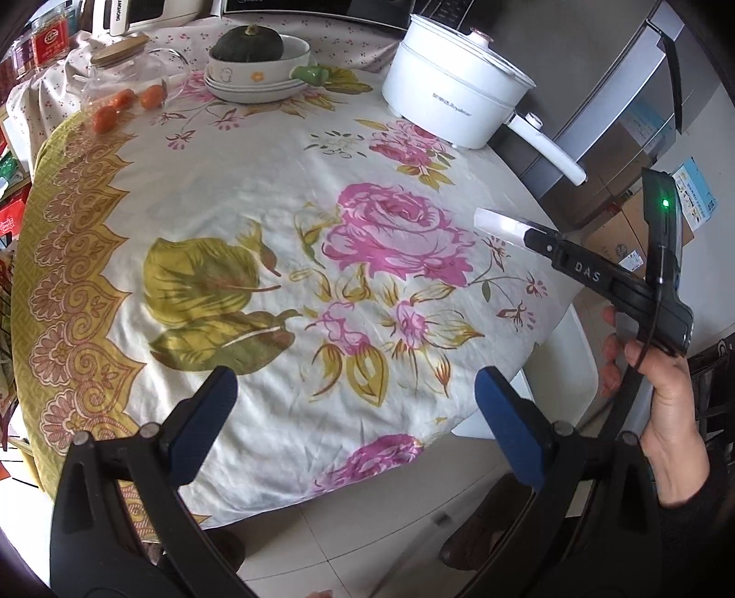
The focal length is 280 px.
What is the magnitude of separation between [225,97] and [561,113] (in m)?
0.626

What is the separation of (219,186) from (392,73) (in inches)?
13.29

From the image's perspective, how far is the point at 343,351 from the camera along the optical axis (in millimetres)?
215

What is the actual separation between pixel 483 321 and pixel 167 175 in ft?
1.176

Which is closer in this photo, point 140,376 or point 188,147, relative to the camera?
point 140,376

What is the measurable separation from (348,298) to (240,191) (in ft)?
0.492

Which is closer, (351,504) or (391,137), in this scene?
(391,137)

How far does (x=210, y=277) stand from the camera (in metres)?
0.206

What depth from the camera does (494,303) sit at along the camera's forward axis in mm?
276

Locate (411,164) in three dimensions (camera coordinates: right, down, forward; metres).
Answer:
(0.074, -0.166, 0.344)

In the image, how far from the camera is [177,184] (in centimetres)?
23.1

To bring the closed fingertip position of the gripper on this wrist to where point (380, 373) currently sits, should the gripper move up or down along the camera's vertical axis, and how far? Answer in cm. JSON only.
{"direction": "down", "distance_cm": 3.1}

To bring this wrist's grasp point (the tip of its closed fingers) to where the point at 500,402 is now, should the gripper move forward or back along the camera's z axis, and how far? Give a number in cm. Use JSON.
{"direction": "back", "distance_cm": 4.5}

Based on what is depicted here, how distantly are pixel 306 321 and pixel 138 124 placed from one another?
0.359 meters

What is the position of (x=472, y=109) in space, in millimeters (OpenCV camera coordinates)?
(172, -263, 327)

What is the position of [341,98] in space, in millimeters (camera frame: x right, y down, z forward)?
(-22, -305, 378)

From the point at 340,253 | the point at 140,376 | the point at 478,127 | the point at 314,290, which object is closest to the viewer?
the point at 140,376

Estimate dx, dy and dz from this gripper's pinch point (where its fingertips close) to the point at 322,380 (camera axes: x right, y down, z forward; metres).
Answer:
(-0.024, 0.032, 0.069)

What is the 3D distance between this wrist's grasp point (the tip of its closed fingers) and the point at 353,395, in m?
0.083

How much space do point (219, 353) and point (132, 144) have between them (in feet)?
0.962

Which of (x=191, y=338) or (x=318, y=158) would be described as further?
(x=318, y=158)

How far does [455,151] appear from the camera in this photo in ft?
1.330

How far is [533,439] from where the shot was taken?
0.062 m

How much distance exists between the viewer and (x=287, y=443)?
17.0 centimetres

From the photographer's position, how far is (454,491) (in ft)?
1.524

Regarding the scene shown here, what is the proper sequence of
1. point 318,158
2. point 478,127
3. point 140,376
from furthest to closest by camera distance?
1. point 478,127
2. point 318,158
3. point 140,376

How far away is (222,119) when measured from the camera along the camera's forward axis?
0.290 m
